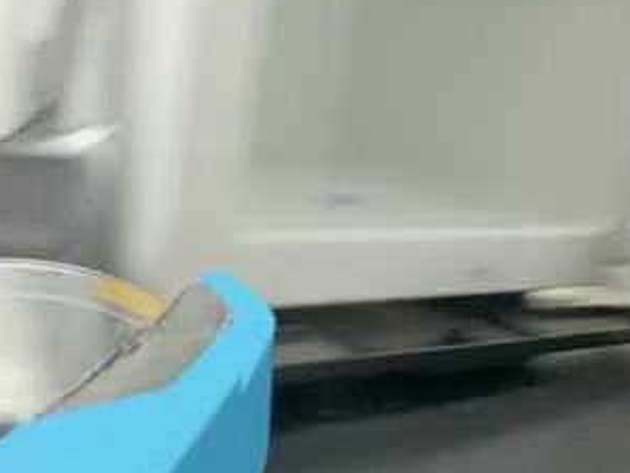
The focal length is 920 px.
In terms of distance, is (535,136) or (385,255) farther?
(535,136)

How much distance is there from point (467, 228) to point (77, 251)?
0.775ft

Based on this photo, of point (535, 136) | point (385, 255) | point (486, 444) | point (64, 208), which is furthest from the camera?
point (535, 136)

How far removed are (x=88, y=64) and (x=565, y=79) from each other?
12.51 inches

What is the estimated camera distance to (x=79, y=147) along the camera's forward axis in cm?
36.6

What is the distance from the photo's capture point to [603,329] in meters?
0.56

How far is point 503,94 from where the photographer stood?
651 millimetres

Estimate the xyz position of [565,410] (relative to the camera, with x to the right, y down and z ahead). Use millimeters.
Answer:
(121, 85, 471)

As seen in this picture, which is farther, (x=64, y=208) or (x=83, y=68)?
(x=83, y=68)

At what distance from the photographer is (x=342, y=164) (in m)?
0.75

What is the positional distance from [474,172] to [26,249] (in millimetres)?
382

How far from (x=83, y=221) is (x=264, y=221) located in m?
0.10

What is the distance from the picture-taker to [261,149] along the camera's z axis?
0.77m

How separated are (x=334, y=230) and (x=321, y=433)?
4.15 inches

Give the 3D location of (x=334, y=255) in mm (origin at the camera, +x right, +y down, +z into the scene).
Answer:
(9, 9, 456)

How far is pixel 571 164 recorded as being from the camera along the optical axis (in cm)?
60.4

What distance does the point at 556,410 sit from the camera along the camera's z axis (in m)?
0.47

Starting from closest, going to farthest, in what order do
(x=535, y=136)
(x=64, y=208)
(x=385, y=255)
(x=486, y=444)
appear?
(x=64, y=208) < (x=486, y=444) < (x=385, y=255) < (x=535, y=136)

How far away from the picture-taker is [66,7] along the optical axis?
46.2cm

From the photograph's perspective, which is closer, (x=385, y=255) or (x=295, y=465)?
(x=295, y=465)

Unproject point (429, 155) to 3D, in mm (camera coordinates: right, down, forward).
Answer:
(85, -61, 704)

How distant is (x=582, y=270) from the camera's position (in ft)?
1.91

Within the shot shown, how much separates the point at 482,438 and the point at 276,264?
119 mm
